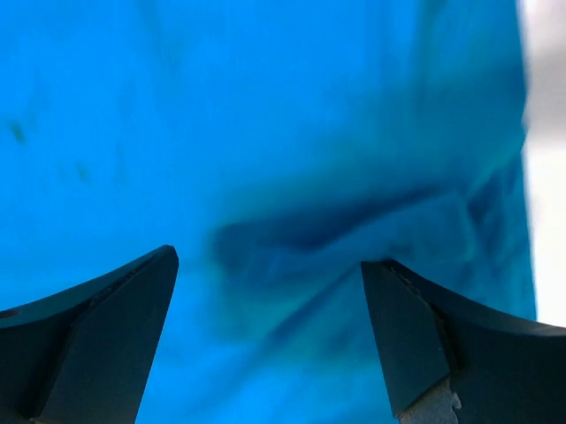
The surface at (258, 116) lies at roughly 15.3 centimetres from the camera.
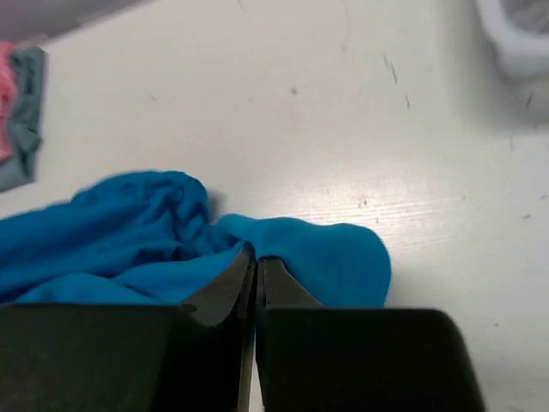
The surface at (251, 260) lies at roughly 11.5 centimetres from the camera.
